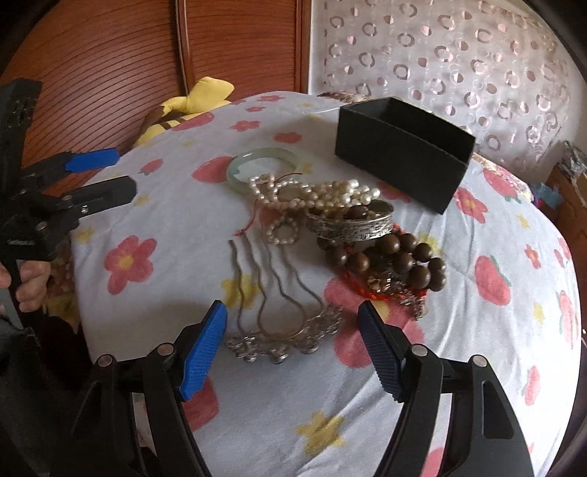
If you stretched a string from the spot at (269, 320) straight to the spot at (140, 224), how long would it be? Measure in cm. Roughly 14.1 cm in a straight line.
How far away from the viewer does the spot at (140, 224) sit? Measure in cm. About 16.3 cm.
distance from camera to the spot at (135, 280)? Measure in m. The spot at (135, 280) sits about 0.130 m away.
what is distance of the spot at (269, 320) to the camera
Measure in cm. Close to 11.8 cm.
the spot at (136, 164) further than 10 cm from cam yes
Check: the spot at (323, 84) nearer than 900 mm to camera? no
